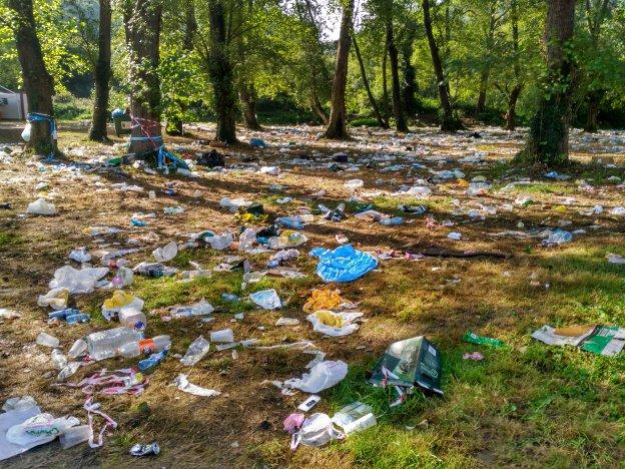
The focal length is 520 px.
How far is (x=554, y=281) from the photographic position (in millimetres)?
3773

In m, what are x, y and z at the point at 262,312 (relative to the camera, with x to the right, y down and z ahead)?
(-0.34, 0.54, 3.59)

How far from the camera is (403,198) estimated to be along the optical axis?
7.01m

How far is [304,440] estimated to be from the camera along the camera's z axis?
2246mm

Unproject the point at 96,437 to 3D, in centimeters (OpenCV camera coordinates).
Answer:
(-98, 92, 234)

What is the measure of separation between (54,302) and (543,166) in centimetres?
771

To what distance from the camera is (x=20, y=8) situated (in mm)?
9438

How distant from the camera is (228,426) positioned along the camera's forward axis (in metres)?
2.38

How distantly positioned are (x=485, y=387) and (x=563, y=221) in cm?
368

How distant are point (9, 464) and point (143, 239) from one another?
3.26 meters

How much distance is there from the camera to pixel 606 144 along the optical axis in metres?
13.9

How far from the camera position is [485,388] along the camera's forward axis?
2492 millimetres

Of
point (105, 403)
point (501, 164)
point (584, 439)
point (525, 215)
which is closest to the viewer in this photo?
point (584, 439)

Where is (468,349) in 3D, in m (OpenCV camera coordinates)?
(0.87, 0.64, 2.88)

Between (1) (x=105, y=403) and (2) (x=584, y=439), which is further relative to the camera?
(1) (x=105, y=403)

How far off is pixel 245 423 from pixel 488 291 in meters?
2.10

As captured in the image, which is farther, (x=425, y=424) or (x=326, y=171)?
(x=326, y=171)

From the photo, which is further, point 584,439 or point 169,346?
point 169,346

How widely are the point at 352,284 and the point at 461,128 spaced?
1991 cm

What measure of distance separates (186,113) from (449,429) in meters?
8.47

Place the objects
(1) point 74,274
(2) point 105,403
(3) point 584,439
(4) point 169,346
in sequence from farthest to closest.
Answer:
1. (1) point 74,274
2. (4) point 169,346
3. (2) point 105,403
4. (3) point 584,439

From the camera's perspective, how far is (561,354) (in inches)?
109

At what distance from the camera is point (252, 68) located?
12758 millimetres
